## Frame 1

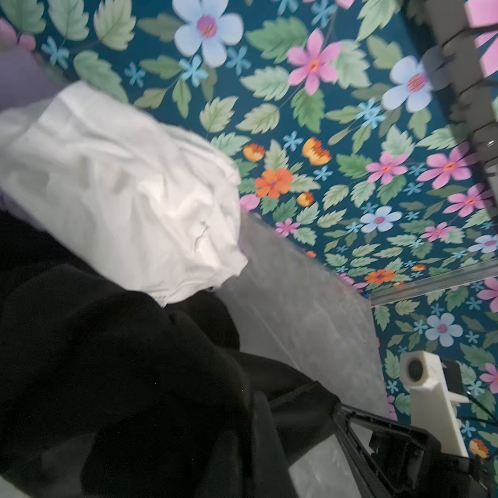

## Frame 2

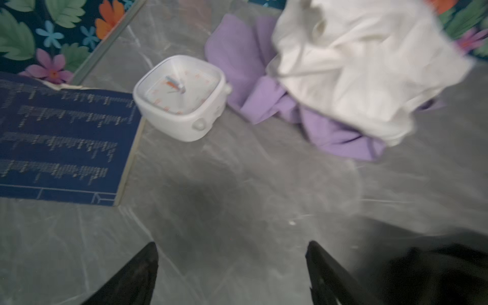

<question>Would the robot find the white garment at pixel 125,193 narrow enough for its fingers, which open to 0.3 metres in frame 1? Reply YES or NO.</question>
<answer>YES.</answer>
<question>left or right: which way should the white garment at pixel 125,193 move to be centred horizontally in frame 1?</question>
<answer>right</answer>
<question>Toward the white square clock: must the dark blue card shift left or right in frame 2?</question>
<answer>right</answer>
